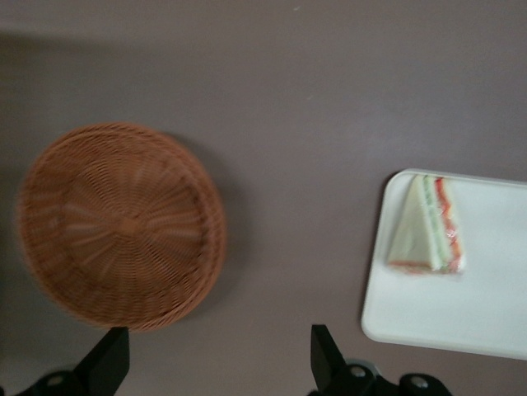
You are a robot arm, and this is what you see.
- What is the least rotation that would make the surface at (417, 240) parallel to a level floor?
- 89 deg
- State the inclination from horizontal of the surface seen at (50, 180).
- 60 deg
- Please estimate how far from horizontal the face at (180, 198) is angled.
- 1 deg
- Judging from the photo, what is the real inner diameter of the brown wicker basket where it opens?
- 10.7 inches
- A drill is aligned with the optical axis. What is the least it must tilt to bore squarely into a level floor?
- 8 deg
